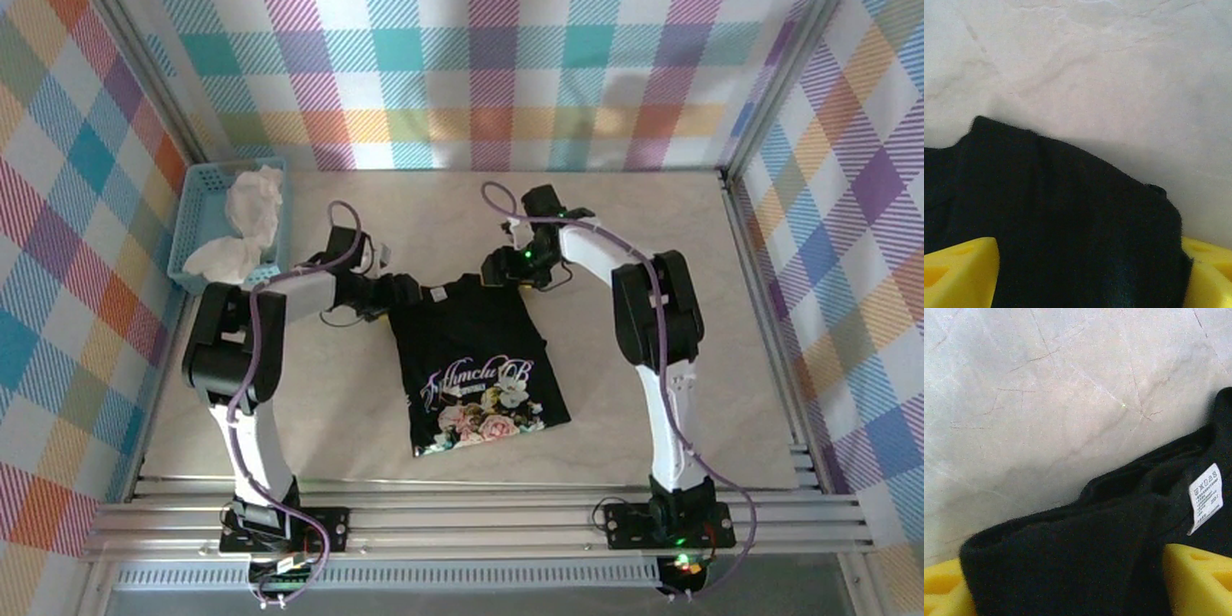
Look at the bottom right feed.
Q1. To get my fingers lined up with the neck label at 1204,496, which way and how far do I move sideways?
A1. Roughly 5.4 centimeters right for the neck label at 1204,496.

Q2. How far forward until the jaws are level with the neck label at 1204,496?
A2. 2.9 centimeters more.

